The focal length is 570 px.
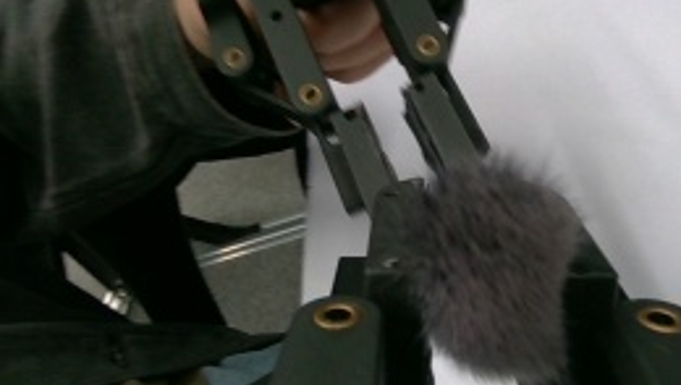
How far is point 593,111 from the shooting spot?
1.014 feet

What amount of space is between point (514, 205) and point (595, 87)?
0.286 m

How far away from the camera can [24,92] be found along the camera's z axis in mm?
302

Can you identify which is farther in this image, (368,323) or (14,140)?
(14,140)

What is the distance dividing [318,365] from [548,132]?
0.281 m

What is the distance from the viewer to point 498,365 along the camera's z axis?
0.070 m

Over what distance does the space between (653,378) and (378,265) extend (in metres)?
0.036

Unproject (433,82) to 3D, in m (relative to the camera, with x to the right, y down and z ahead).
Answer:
(0.024, -0.028, 0.144)

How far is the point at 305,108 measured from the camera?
0.146m

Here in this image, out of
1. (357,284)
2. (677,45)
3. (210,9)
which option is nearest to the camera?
(357,284)

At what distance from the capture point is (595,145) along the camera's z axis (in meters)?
0.289

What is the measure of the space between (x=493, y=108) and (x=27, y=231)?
0.291m

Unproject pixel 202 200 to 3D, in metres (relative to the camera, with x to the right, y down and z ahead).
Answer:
(-0.376, 0.021, 1.644)

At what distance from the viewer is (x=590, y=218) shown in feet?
0.850

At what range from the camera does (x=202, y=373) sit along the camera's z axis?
36.9 centimetres

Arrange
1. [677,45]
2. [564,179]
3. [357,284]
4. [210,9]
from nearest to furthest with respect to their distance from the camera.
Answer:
[357,284], [210,9], [564,179], [677,45]

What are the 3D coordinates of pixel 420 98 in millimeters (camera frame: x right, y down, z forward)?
(20, -24, 142)

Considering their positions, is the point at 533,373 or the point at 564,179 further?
the point at 564,179

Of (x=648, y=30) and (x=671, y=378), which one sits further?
(x=648, y=30)

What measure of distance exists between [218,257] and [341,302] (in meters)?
1.391

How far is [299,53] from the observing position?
0.151 m

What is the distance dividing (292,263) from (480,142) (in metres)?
1.185

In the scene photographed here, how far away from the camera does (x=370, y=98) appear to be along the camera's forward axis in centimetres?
41.0
